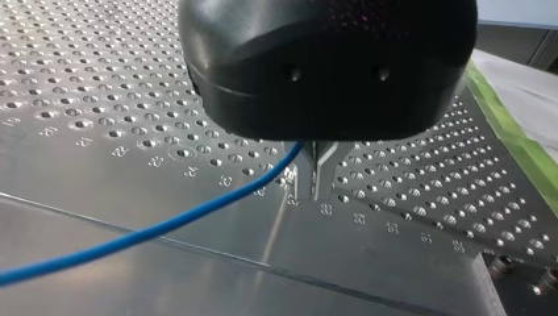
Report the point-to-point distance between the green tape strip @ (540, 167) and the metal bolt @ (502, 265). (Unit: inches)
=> 7.5 inches
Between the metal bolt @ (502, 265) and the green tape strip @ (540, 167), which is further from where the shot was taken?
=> the green tape strip
